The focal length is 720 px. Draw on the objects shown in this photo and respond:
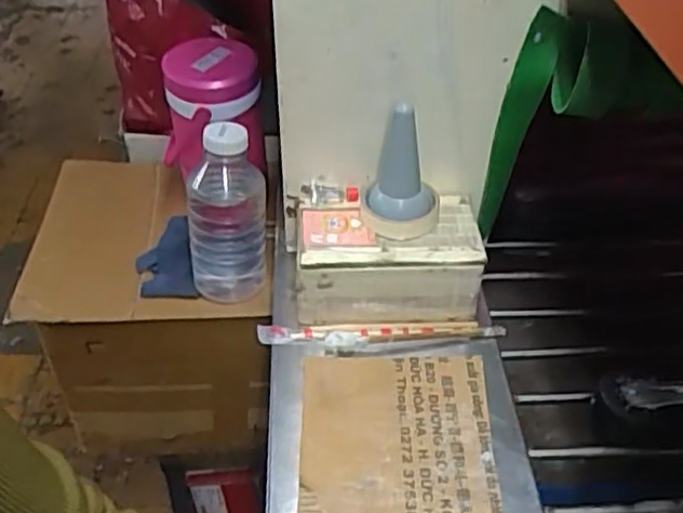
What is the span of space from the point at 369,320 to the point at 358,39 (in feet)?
0.952

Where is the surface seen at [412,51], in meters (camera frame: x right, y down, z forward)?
(0.068, -0.197, 0.692)

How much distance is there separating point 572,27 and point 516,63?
6.7 cm

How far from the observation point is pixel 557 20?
0.670 m

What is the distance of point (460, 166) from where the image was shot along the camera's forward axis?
0.808 m

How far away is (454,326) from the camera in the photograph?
0.773 m

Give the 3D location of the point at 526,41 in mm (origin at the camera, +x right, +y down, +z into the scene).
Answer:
(182, -211, 702)

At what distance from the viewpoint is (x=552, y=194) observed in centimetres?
93.1

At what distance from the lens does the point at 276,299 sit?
0.889 metres

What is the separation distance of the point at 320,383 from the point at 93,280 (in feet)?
1.281

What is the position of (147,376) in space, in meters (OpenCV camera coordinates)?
(-0.260, 0.161, 0.980)

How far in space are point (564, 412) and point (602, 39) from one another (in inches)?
17.80

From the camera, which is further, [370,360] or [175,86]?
[175,86]

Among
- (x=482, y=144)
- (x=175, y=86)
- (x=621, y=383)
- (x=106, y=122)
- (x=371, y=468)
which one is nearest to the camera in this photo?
(x=371, y=468)

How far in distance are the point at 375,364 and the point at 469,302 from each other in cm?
12.2

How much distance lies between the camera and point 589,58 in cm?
66.7

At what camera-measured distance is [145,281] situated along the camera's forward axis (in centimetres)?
94.6

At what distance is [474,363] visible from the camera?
0.733 metres

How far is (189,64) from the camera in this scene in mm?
898

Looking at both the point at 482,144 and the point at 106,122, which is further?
the point at 106,122

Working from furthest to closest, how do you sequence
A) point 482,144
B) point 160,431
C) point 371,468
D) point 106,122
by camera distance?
point 106,122 → point 160,431 → point 482,144 → point 371,468

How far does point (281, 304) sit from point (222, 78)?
0.288 metres

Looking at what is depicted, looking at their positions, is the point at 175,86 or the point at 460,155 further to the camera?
the point at 175,86
